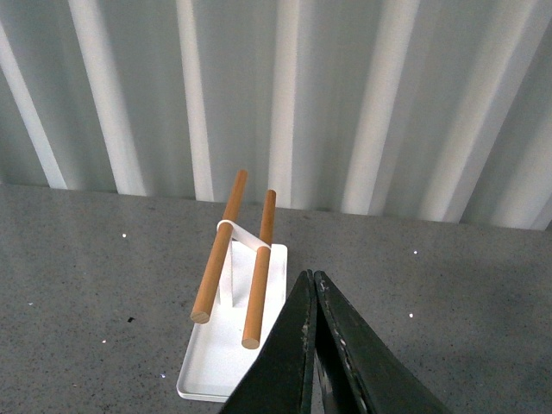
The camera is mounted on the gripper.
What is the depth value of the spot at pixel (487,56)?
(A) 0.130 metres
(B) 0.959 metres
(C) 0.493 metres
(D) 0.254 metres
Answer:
C
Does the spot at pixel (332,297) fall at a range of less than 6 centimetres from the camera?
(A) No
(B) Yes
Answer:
A
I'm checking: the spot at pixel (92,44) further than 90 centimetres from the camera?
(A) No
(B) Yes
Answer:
A
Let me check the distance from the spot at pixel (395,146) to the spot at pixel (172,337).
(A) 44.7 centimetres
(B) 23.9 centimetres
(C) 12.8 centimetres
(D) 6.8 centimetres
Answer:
A
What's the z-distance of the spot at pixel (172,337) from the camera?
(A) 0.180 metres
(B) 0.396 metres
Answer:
B
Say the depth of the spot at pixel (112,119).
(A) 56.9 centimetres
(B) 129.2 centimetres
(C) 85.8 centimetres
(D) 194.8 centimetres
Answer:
A
